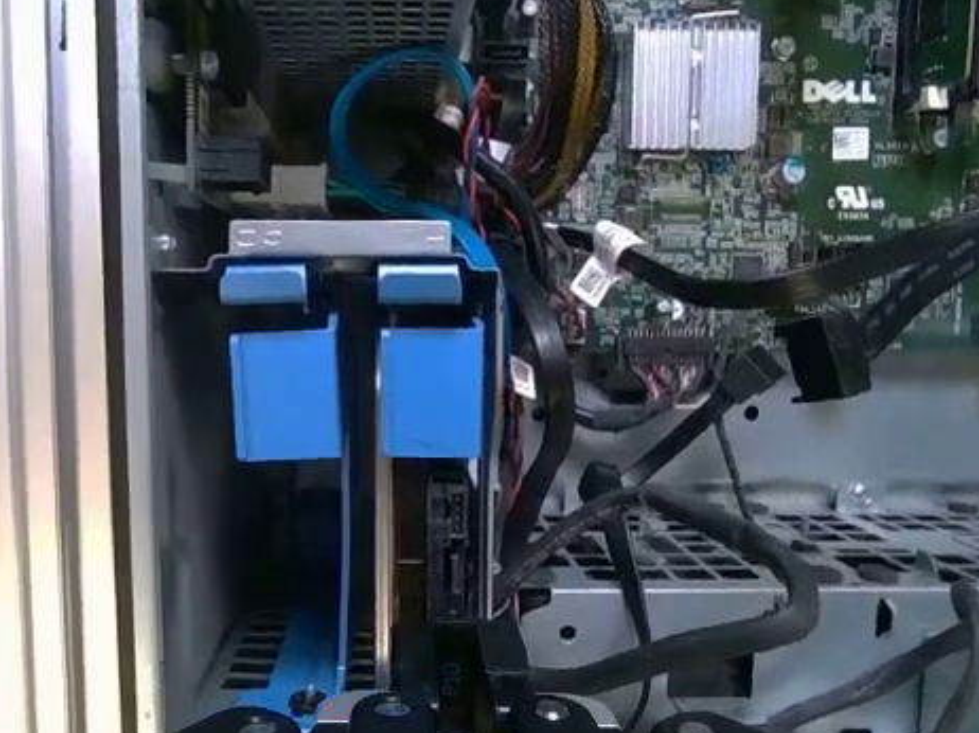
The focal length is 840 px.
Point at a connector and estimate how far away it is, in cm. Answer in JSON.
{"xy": [825, 346], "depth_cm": 13.1}
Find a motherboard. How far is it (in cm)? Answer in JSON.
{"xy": [901, 119], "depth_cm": 29.4}
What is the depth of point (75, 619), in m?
0.333
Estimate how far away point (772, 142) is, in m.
0.291
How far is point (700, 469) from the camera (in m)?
0.317
